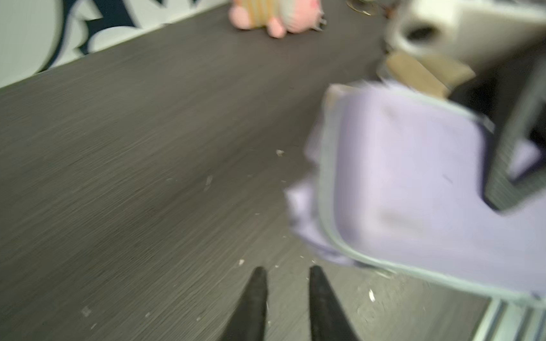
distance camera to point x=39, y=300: 27 cm
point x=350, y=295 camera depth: 28 cm
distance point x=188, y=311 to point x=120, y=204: 16 cm
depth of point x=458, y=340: 27 cm
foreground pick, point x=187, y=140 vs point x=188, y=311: Point x=188, y=311
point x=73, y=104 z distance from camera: 37 cm
